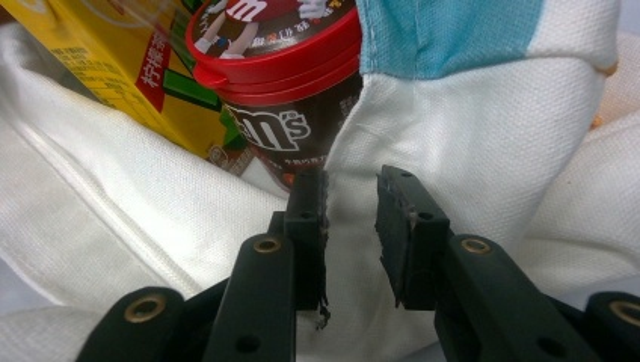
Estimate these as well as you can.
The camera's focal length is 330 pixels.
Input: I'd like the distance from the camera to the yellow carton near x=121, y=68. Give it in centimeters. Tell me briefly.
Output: 10.8 cm from the camera.
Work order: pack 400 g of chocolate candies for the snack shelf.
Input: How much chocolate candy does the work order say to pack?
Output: The work order says to pack 400 g of chocolate candies.
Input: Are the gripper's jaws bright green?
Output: No, they're black.
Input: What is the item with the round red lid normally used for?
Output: Holding candy
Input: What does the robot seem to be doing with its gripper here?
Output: Handling a white cloth
